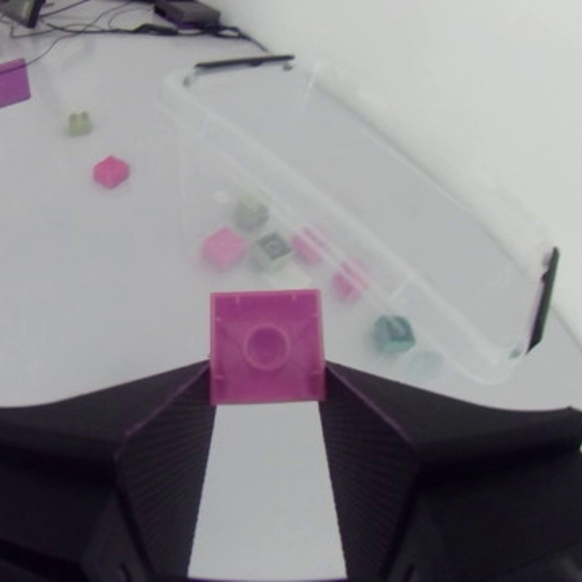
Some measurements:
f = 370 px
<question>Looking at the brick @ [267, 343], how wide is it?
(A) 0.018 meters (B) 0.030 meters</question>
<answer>B</answer>
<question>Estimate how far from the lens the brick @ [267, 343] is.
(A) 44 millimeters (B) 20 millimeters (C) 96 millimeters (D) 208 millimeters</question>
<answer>C</answer>
